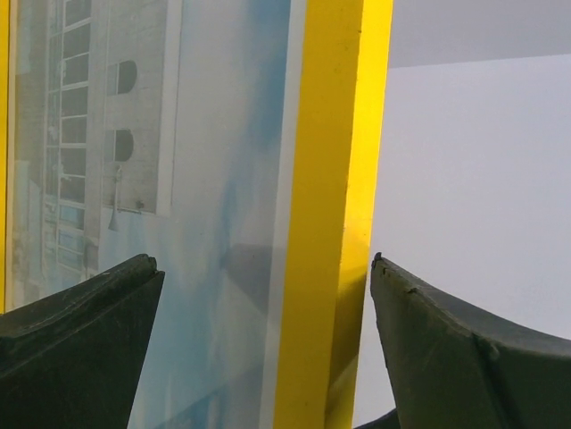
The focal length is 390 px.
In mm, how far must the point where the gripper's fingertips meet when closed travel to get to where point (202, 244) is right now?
27

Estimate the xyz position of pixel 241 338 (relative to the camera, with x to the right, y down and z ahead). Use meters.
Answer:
(-0.017, 0.046, 0.144)

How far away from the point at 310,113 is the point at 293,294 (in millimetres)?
54

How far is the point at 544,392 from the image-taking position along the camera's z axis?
0.170 feet

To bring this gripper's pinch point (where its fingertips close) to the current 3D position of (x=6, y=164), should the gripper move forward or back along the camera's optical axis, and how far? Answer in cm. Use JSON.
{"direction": "forward", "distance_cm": 16.2}

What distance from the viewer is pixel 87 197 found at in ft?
0.716

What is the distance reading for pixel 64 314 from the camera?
0.277 ft

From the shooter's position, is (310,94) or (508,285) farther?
(508,285)

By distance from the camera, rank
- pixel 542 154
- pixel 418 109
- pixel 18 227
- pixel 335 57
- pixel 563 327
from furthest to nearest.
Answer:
pixel 418 109 → pixel 542 154 → pixel 563 327 → pixel 18 227 → pixel 335 57

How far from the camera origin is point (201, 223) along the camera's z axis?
0.157 metres

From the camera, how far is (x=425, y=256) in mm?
742

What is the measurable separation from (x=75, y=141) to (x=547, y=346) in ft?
0.801

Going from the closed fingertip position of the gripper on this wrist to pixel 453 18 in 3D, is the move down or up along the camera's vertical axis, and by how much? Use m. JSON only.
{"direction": "up", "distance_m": 0.346}

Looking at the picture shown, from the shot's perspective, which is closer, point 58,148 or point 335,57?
point 335,57

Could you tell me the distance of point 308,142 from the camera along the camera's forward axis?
0.374ft

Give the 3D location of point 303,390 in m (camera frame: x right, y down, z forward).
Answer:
(0.005, 0.053, 0.116)

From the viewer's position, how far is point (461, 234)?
0.718 meters

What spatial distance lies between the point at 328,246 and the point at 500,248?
68.1 cm

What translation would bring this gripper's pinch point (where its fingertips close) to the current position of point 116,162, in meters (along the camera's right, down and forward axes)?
(-0.078, -0.046, 0.047)

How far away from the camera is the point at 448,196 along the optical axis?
0.742 m

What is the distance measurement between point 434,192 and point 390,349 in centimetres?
68.9

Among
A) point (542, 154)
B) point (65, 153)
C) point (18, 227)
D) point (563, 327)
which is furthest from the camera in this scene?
point (542, 154)

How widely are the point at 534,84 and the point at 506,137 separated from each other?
106mm

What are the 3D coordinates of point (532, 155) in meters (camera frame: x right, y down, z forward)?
(0.434, -0.103, 0.686)

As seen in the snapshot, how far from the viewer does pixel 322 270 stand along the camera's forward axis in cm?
11.2

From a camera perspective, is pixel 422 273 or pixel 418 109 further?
pixel 418 109

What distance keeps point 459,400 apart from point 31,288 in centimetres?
30.8
